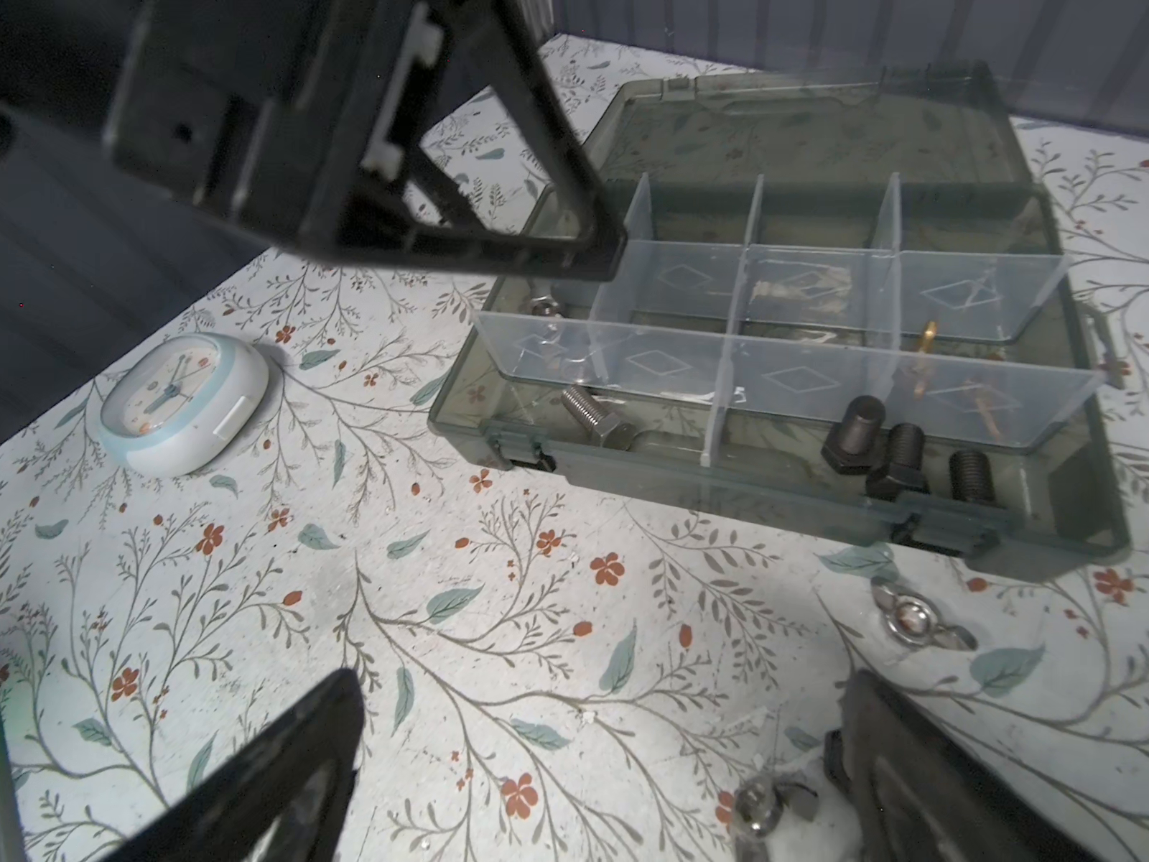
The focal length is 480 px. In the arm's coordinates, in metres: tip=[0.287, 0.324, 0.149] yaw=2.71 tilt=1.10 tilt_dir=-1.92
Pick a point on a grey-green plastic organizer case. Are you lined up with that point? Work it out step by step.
Grey-green plastic organizer case: pixel (836, 210)
Where the gripper would land if it went straight down: (664, 754)
Gap right in the picture ≈ 0.124 m
Gap up in the picture ≈ 0.253 m
Picture right, in the arm's axes = (cos(yaw), sin(yaw)) = (cos(2.71), sin(2.71)) = (-0.908, 0.418)
Picture up, in the arm's axes = (-sin(yaw), cos(yaw)) = (-0.418, -0.908)
Move = gap right × picture right + gap up × picture up = 0.124 × (-0.908, 0.418) + 0.253 × (-0.418, -0.908) = (-0.218, -0.178) m
New position = tip + move = (0.287, 0.324) + (-0.218, -0.178) = (0.069, 0.146) m
Length of the move = √((-0.218)² + (-0.178)²) = 0.281 m
Lined up (within 0.02 m)? 0.281 ≥ 0.02, so no
